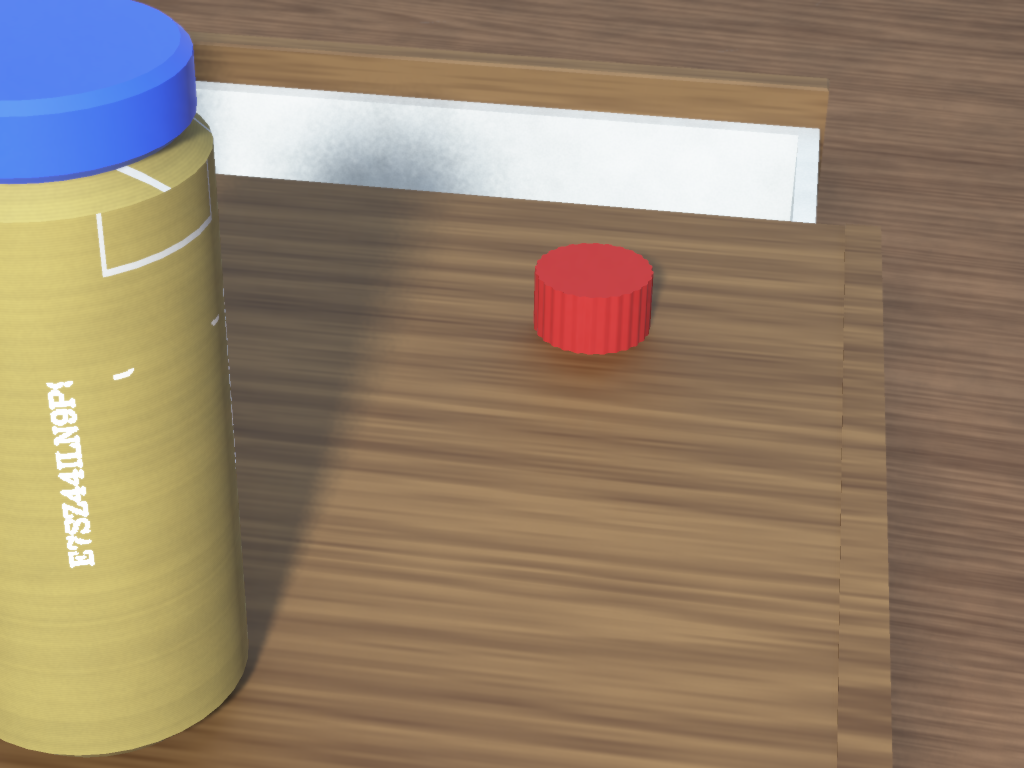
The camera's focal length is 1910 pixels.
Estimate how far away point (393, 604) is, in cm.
43.3
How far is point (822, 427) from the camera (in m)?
0.500
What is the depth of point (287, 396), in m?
0.509
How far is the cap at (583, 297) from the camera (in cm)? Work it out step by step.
Physical size ≈ 3.3 cm
Edges: (534, 295), (651, 302)
Apparent size = √((651 - 534)² + (302 - 295)²) = 117 px
Depth = focal length · physical size / apparent size = 1910 · 3.3 / 117 = 53.9 cm
